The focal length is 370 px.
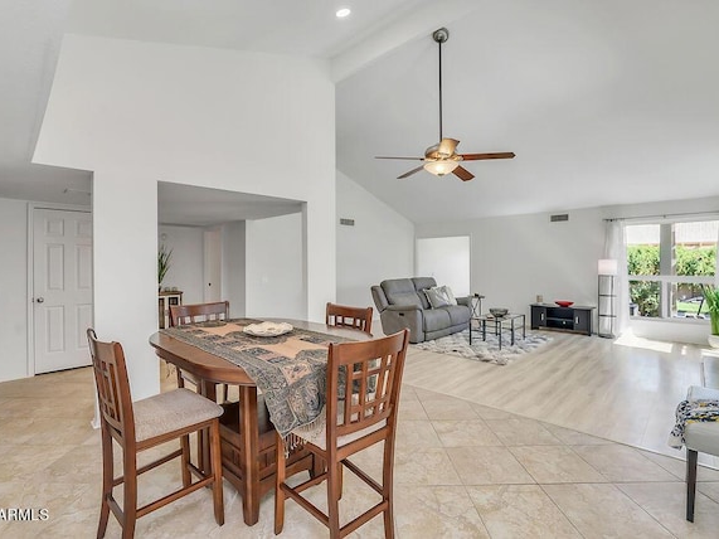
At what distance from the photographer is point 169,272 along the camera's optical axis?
19.6ft

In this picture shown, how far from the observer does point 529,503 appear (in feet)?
6.61

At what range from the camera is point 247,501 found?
5.92 ft

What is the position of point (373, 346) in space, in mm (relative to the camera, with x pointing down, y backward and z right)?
(312, -1505, 55)

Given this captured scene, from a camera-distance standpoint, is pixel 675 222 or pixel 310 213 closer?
pixel 310 213

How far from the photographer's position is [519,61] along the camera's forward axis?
413cm

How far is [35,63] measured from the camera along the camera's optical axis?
1.43 meters

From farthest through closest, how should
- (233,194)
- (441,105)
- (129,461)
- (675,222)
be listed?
(675,222) → (441,105) → (233,194) → (129,461)

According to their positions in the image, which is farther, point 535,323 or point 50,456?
point 535,323

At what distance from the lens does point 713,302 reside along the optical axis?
5.35 m

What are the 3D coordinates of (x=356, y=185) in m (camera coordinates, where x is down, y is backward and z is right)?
(-1.76, -7.87, -0.06)

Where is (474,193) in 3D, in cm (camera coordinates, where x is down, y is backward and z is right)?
(-143, -706, 215)

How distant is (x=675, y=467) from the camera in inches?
92.6

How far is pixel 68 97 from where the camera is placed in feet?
8.59

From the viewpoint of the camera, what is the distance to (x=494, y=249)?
26.0ft

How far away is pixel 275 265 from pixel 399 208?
11.5 ft

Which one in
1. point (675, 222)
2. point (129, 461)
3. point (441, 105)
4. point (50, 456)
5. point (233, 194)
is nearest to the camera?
point (129, 461)

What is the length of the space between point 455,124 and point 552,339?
3.80 m

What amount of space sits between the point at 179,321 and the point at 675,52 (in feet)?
16.7

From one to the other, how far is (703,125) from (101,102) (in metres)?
6.07

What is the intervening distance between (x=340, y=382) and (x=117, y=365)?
89 cm

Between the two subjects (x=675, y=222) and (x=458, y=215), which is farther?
(x=458, y=215)

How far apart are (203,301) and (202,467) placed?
468 cm
